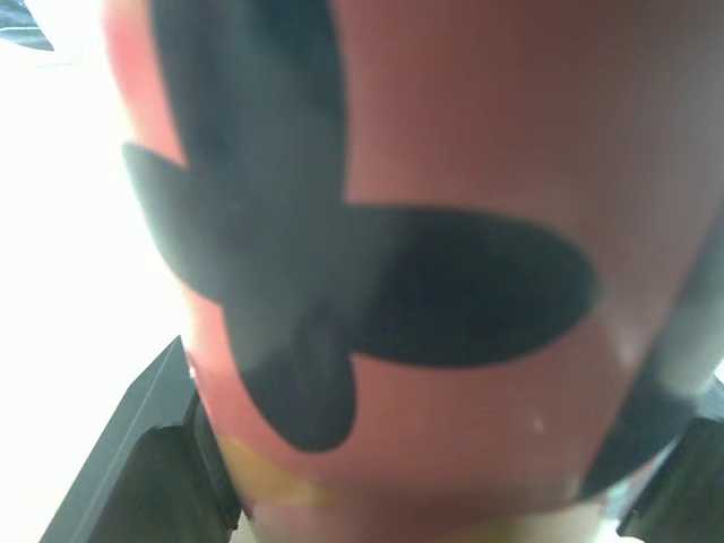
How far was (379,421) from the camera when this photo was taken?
0.068 m

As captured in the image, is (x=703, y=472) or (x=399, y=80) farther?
(x=703, y=472)

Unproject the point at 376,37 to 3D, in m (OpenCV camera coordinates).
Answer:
(0.001, -0.023, 0.045)

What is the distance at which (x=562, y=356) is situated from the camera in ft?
0.203

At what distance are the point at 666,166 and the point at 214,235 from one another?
0.188ft

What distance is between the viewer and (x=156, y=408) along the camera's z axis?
6.6cm

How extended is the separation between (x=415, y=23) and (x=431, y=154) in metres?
0.013

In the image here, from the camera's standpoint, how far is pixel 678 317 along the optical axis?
0.062 metres

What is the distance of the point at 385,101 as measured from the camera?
4.8cm

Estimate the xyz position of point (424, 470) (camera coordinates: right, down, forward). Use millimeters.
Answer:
(10, 33, 71)

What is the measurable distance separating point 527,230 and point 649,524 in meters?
0.057

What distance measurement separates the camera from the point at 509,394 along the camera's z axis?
0.209ft

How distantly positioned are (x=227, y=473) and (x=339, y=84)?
0.197ft

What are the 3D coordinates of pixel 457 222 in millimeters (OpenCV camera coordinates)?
(11, -5, 53)

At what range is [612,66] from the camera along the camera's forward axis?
1.80 inches

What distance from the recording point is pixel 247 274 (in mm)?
62

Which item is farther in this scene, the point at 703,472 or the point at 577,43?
the point at 703,472

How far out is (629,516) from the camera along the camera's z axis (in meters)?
0.074
